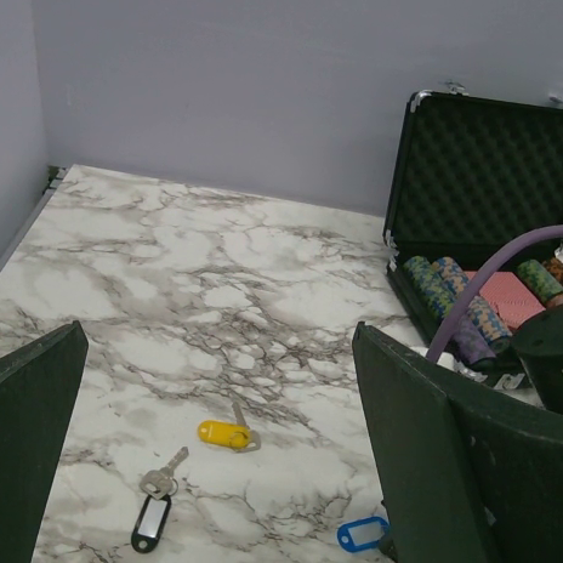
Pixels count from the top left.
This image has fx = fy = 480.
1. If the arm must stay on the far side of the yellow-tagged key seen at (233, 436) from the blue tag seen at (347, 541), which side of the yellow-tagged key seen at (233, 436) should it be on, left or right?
left
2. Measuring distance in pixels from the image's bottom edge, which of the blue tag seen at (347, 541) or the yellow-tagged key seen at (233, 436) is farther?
the yellow-tagged key
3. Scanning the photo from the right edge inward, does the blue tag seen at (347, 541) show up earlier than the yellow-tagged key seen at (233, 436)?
yes
